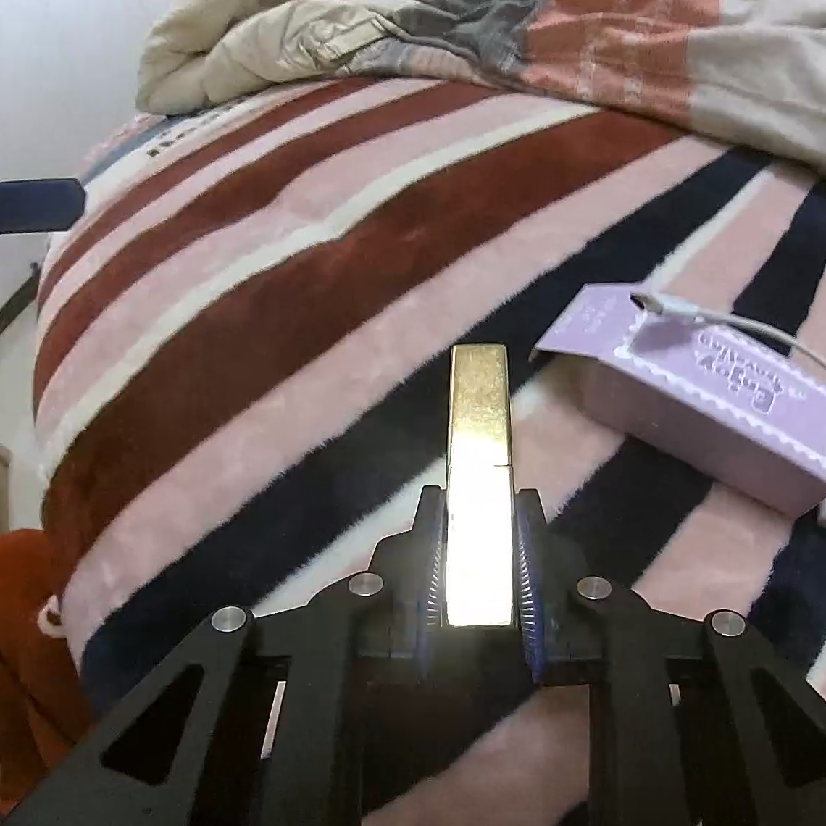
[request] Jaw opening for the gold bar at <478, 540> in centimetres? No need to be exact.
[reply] 2 cm
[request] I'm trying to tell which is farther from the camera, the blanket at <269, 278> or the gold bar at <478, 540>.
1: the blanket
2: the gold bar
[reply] 1
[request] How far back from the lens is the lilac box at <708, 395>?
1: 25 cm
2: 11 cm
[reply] 2
